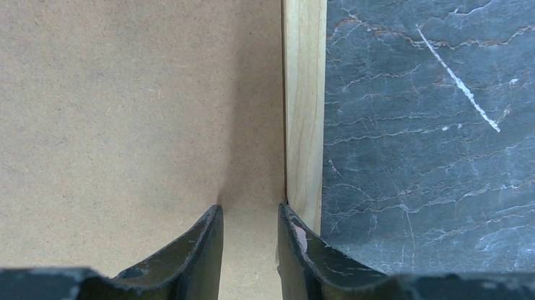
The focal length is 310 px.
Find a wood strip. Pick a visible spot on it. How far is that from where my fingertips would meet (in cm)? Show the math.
Where the fingertips would meet: at (249, 213), depth: about 14.9 cm
Wood strip: at (305, 18), depth: about 12.5 cm
Forward = object depth - fingertip depth = 12.5 - 14.9 = -2.4 cm
Right of the fingertips: about 2.3 cm
Down from the fingertips: about -8.1 cm
Straight-line distance = sqrt(forward^2 + right^2 + down^2) = sqrt((-2.4)^2 + 2.3^2 + (-8.1)^2) = 8.8 cm
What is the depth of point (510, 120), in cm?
15.0
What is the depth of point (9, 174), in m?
0.14
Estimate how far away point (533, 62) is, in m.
0.14
